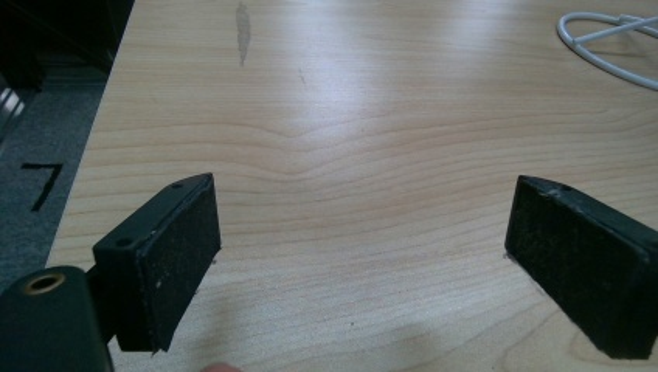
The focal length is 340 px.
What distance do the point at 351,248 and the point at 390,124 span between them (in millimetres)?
83

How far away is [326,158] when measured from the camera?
0.16 metres

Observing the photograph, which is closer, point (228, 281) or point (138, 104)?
point (228, 281)

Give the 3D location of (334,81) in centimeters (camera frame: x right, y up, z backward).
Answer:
(0.3, 6.4, -20.5)

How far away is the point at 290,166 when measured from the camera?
0.509 ft

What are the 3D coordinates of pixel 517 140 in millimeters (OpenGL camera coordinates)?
(107, 26, -191)

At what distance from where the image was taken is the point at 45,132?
1.05m

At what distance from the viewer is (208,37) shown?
219mm

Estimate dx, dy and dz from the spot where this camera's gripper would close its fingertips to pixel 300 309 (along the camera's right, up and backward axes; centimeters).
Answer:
(-1.9, -3.4, -0.1)

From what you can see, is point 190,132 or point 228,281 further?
point 190,132

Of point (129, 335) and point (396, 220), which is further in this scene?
point (396, 220)

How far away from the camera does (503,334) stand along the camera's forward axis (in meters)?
0.12

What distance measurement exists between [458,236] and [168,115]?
5.83 inches

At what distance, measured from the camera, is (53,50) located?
48.38 inches

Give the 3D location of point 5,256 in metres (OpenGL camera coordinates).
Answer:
(-0.763, -0.166, -0.789)

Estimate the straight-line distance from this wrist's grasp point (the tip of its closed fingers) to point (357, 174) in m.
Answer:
0.05

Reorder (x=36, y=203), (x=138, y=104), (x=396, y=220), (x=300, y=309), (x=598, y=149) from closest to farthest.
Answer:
1. (x=300, y=309)
2. (x=396, y=220)
3. (x=138, y=104)
4. (x=598, y=149)
5. (x=36, y=203)

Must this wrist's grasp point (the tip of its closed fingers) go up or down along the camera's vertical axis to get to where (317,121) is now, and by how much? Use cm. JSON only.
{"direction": "up", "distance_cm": 4.2}

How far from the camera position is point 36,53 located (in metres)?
1.20

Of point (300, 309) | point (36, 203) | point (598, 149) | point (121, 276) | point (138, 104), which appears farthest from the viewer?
point (36, 203)

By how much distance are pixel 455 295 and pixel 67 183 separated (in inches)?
44.23

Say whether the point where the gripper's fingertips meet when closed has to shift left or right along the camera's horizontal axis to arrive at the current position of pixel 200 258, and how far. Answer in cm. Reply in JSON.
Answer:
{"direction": "left", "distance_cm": 4.4}

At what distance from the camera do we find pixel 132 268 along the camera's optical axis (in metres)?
0.06

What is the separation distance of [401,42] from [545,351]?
0.21m

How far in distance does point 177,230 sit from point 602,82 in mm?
309

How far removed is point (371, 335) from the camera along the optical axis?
0.366ft

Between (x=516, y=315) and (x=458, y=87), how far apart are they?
149mm
